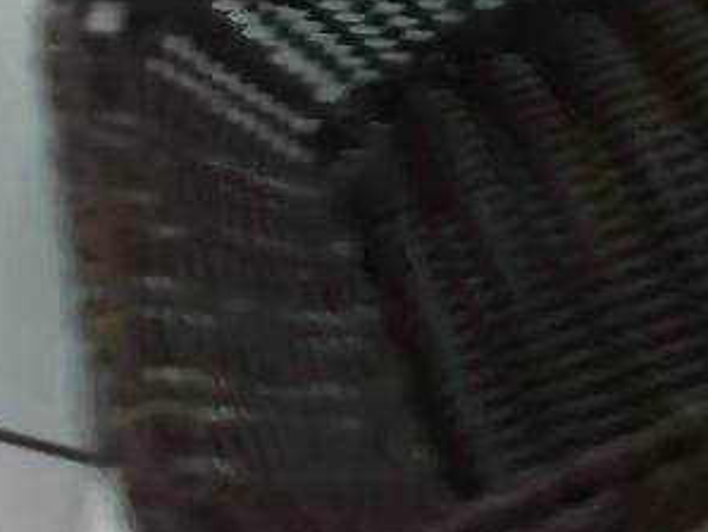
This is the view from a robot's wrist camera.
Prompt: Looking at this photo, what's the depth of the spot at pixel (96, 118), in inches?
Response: 15.8

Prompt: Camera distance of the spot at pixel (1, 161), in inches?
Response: 17.7

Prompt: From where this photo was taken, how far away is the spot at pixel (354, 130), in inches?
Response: 19.1

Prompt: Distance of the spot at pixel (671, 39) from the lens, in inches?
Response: 17.1

